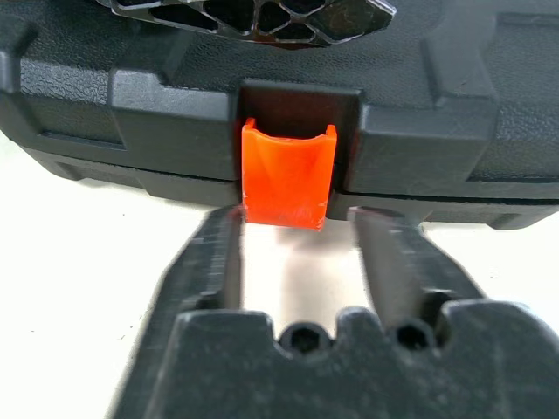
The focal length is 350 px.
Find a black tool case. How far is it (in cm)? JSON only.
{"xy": [441, 100], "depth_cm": 9.3}
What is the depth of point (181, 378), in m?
0.050
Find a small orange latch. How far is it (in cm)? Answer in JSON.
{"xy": [286, 170], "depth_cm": 10.1}
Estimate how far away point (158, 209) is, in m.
0.148
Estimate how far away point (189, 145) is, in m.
0.104
